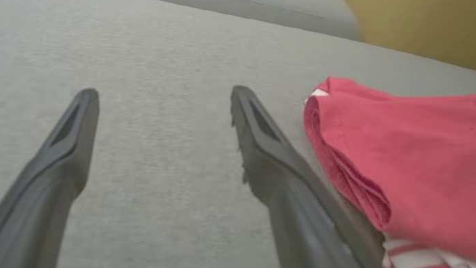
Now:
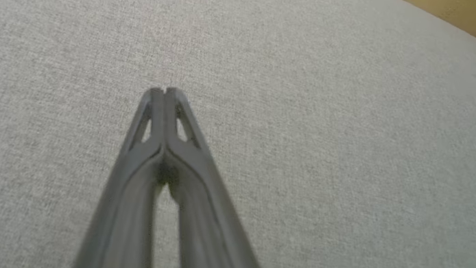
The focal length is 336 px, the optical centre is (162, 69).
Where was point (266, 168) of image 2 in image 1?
out of view
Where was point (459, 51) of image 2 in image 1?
[431, 95]
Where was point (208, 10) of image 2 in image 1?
[153, 132]
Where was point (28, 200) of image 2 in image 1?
out of view
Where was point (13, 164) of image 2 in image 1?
out of view
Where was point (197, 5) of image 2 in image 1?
[141, 128]
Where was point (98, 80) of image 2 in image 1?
out of view
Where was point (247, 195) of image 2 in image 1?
out of view
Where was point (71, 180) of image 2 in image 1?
out of view
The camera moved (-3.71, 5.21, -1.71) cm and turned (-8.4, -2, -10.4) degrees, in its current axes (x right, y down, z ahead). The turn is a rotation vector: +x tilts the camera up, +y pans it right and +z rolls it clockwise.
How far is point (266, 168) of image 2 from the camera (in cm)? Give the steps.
Match in image 1: out of view, so can't triangulate
Depth by eye ≈ 18.5 cm
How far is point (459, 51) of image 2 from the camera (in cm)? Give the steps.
Match in image 1: (431, 95)
Lens distortion: too large to triangulate
Depth by eye ≈ 38.2 cm
